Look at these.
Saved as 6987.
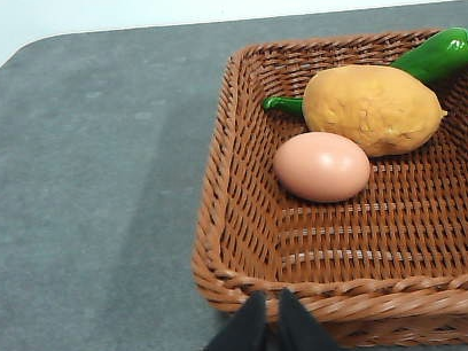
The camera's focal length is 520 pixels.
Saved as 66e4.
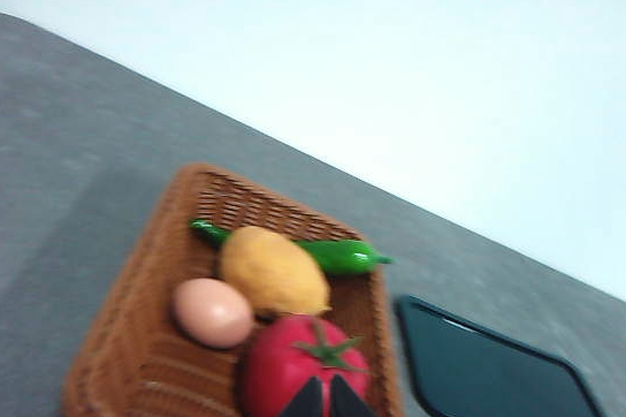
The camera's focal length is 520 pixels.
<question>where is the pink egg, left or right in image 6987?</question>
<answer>Right.</answer>
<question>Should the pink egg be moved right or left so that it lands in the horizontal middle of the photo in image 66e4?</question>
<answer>Right.</answer>
